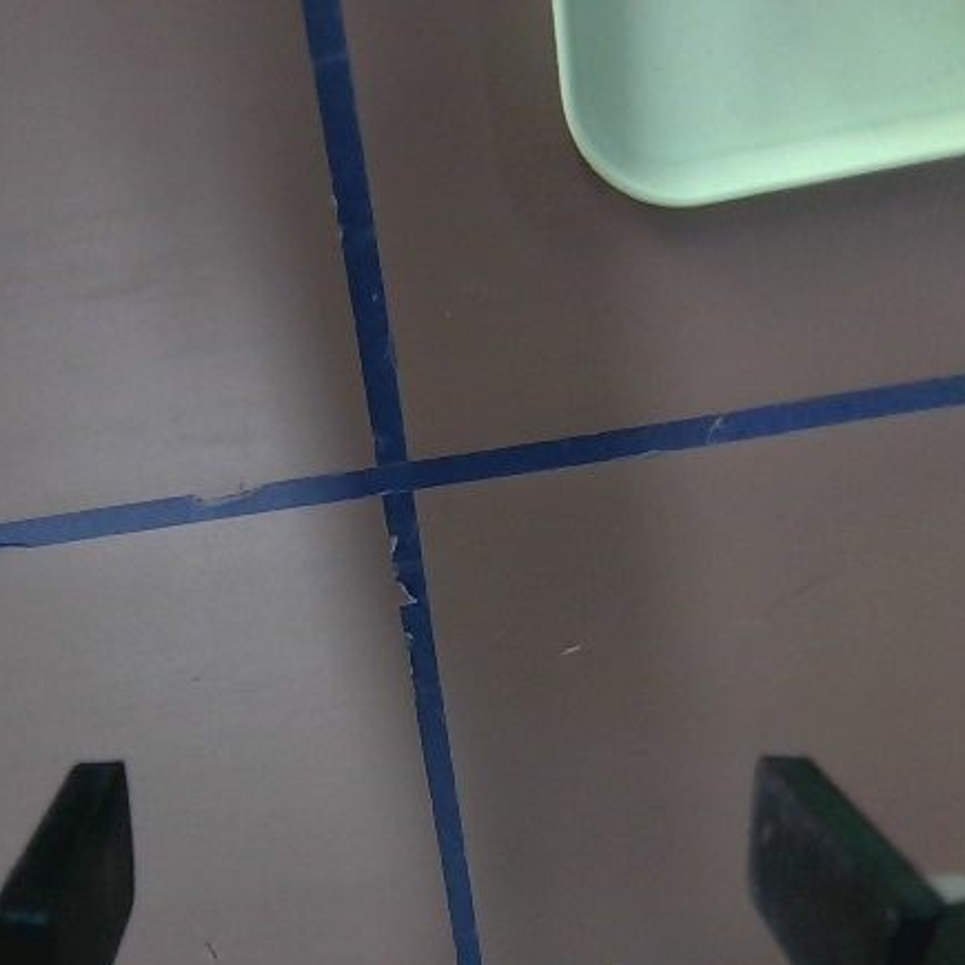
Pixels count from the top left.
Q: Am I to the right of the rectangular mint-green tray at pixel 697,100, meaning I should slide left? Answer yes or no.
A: no
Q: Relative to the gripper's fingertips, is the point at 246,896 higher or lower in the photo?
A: lower
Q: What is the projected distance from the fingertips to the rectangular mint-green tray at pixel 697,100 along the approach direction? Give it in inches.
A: ~5.8 inches
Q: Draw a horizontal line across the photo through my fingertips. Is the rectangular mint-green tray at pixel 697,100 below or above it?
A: above
